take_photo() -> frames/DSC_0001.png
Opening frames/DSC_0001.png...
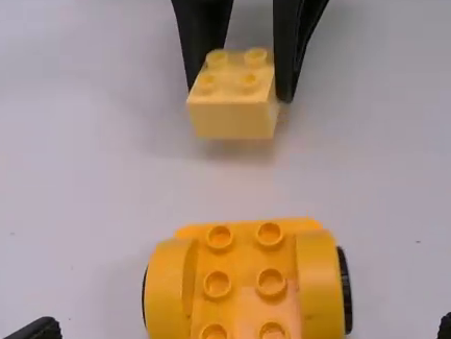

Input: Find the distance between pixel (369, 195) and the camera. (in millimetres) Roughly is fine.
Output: 161
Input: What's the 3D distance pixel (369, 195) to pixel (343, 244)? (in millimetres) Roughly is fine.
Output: 25
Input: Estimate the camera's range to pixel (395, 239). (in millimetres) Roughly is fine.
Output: 147
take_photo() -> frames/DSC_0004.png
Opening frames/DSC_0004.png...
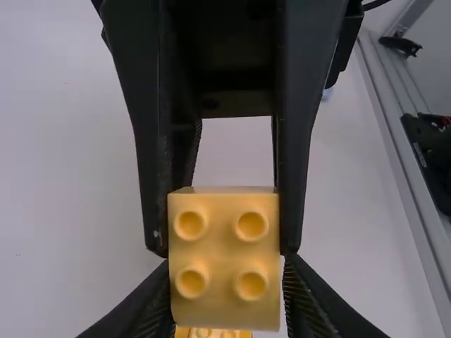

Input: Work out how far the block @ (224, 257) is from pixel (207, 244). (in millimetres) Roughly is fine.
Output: 6
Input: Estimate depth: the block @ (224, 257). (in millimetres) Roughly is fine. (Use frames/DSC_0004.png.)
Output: 75
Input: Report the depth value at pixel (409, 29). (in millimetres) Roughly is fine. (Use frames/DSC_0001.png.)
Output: 223
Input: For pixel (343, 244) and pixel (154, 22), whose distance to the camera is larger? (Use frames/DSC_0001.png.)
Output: pixel (154, 22)
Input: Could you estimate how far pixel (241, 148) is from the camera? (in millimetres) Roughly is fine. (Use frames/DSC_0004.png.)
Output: 341
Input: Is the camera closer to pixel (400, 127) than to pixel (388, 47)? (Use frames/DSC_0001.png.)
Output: yes
